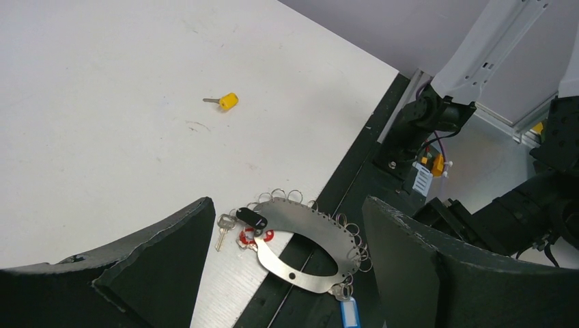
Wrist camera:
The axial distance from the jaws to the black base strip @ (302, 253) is 0.09 m.
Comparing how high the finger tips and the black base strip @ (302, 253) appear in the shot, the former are higher.
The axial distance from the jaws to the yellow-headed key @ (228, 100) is 0.34 m.
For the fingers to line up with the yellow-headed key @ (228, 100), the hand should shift 0.12 m to the left.
